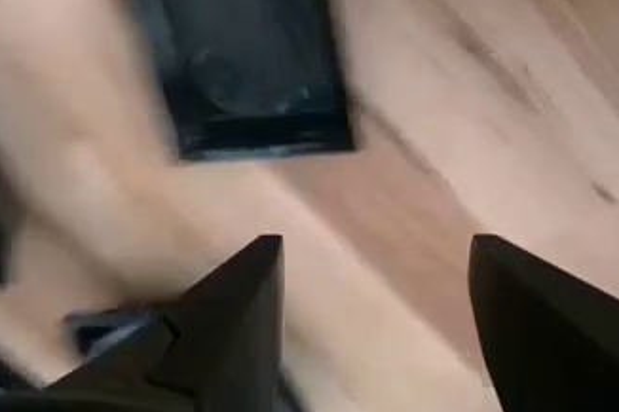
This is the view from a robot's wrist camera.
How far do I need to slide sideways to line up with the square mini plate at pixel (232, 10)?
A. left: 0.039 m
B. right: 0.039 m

A. left: 0.039 m

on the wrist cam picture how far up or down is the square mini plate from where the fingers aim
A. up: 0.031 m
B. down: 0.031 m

A. up: 0.031 m

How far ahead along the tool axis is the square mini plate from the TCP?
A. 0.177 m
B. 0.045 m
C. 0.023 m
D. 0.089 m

D. 0.089 m

